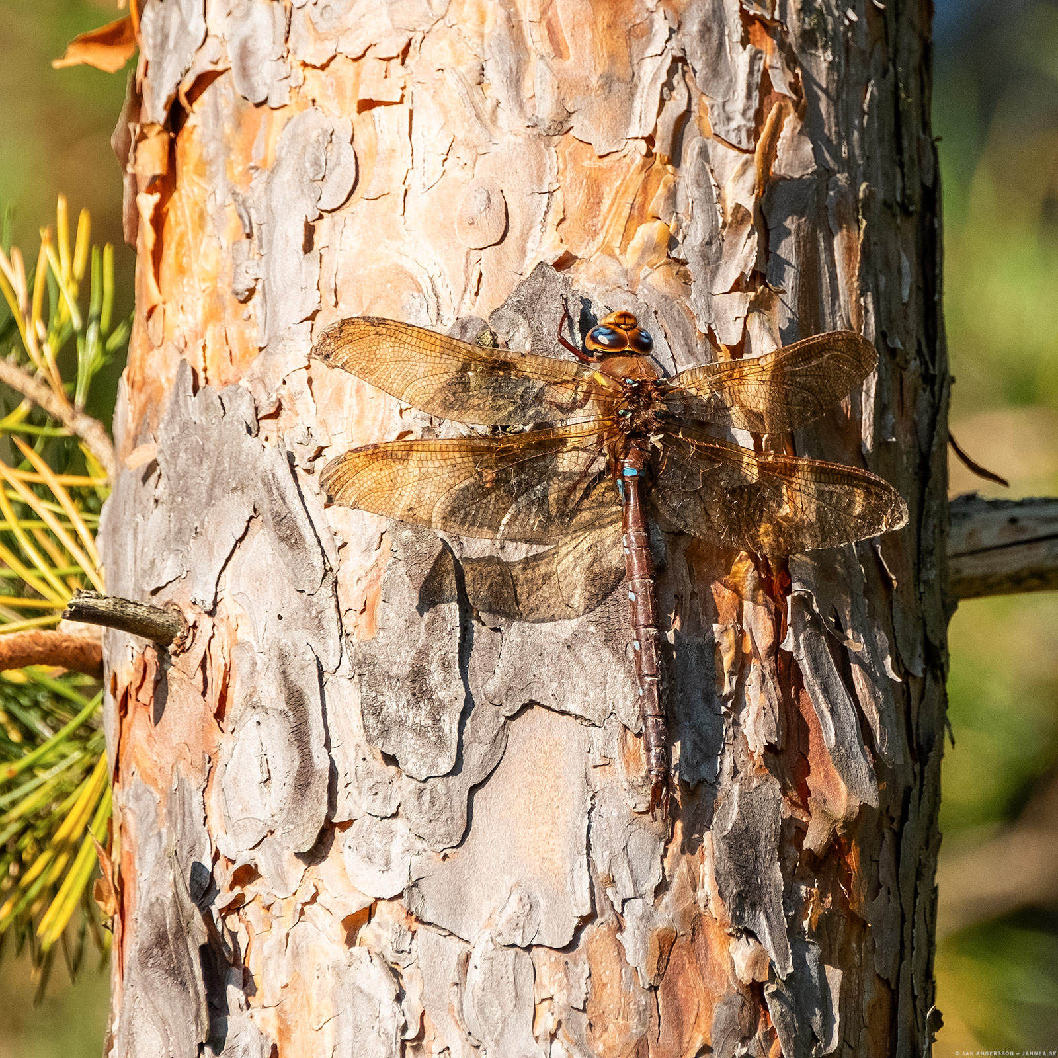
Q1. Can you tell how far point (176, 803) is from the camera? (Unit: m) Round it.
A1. 0.22 m

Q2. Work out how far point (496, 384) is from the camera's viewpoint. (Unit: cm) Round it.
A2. 22 cm

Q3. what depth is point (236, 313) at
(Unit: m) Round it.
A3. 0.23 m

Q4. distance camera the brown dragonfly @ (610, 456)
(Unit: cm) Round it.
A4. 23 cm

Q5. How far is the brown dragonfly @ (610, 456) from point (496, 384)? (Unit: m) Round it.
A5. 0.02 m

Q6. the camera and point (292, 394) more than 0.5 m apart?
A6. No

